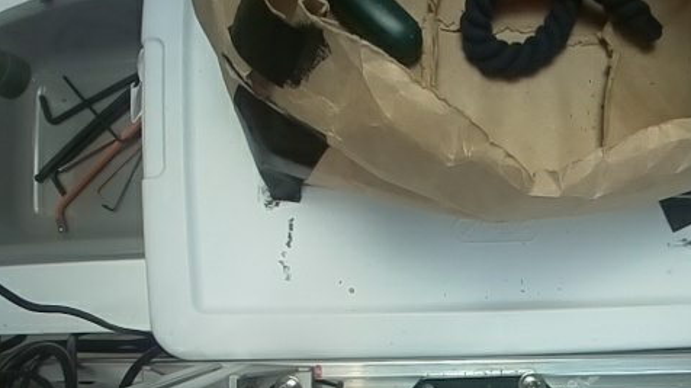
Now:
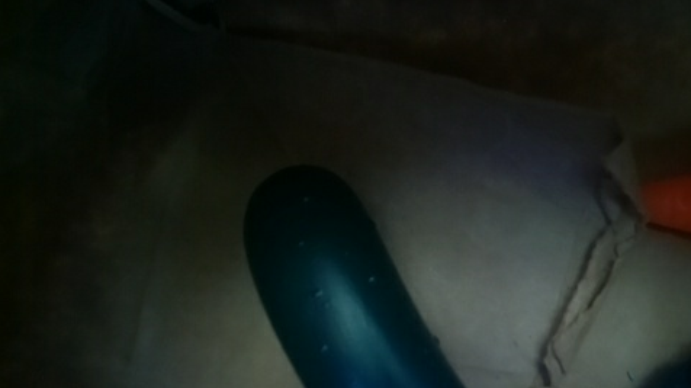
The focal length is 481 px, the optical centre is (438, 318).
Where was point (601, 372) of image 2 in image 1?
[449, 12]
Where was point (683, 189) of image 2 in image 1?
out of view
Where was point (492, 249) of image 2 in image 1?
out of view
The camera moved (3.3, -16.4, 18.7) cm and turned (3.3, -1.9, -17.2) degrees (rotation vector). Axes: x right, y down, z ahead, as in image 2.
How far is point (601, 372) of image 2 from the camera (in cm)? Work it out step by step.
Match in image 1: (449, 12)
Lens distortion: too large to triangulate
Depth: about 9.7 cm
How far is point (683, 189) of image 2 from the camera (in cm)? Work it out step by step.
Match in image 1: out of view, so can't triangulate
Depth: about 9.2 cm
